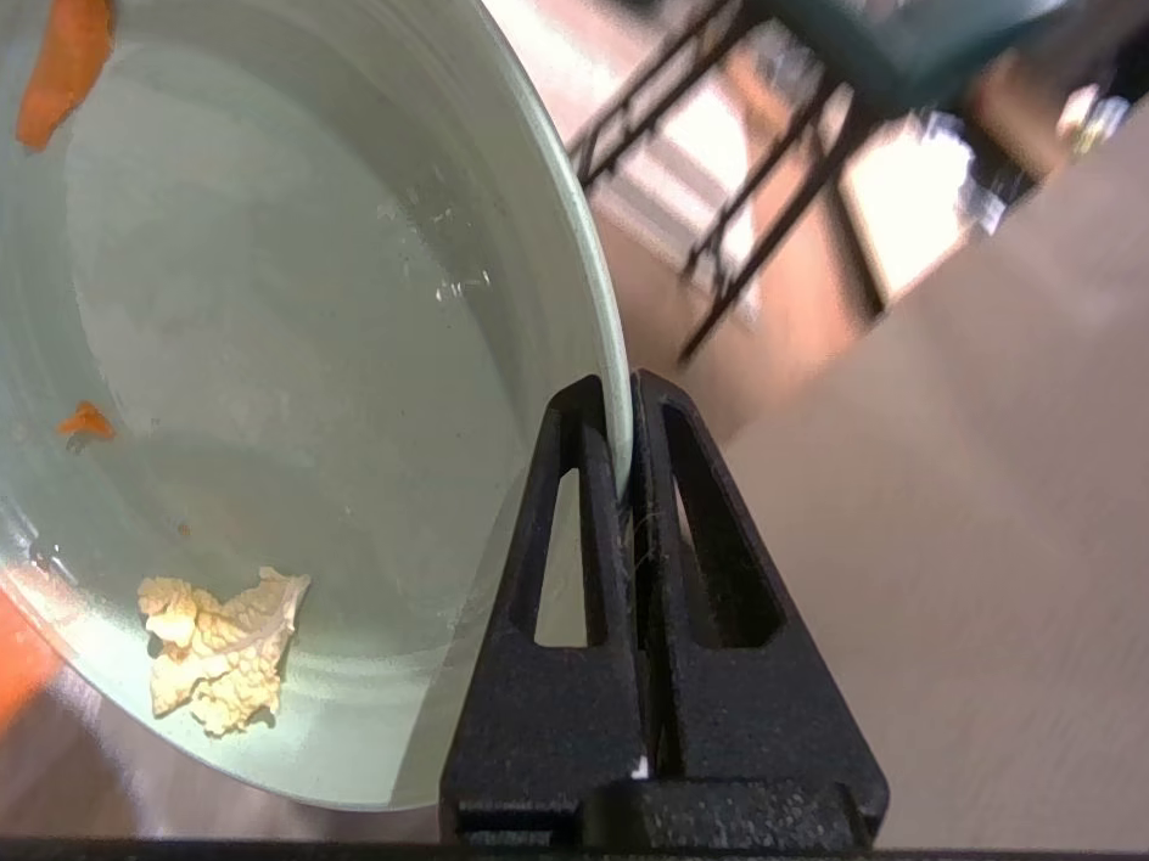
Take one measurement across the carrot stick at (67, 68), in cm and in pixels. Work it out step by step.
Real span ≈ 1.3 cm
Opposite edges: (37, 60), (98, 78)
Apparent span = √((98 - 37)² + (78 - 60)²) = 64 px
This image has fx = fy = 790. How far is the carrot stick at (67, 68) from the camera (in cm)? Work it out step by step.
Distance = focal length · real span / apparent span = 790 · 1.3 / 64 = 16.0 cm
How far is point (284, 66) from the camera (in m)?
0.15
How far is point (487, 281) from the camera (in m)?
0.15
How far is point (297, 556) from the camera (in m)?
0.20
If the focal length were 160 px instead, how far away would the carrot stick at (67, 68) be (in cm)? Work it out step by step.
Distance = focal length · real span / apparent span = 160 · 1.3 / 64 = 3.2 cm
